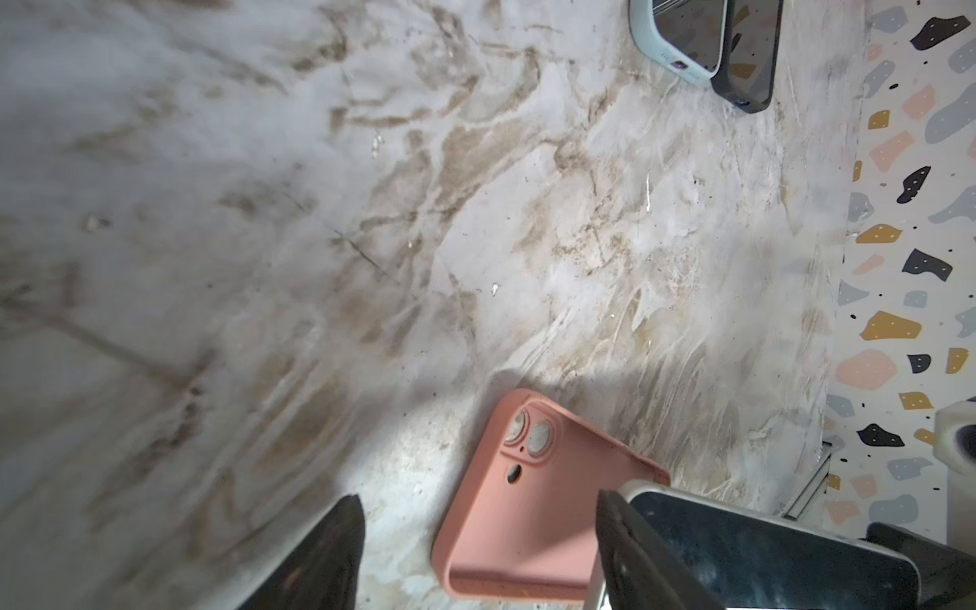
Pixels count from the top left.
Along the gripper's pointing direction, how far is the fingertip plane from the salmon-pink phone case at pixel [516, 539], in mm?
33 mm
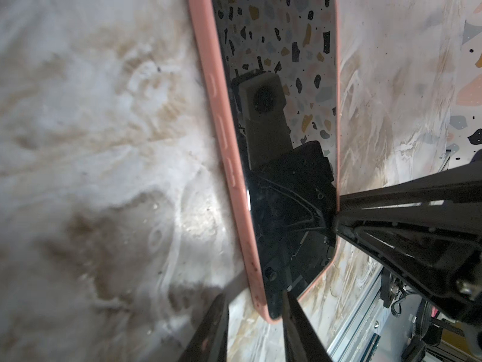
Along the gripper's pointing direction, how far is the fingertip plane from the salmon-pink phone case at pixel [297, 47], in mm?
45 mm
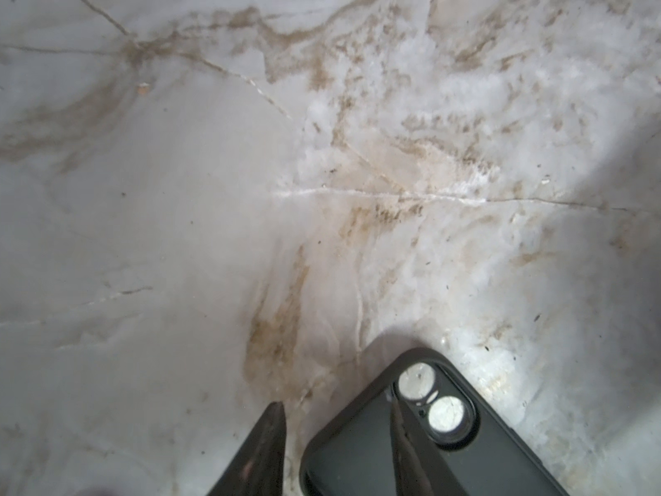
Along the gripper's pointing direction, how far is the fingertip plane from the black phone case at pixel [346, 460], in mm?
7 mm
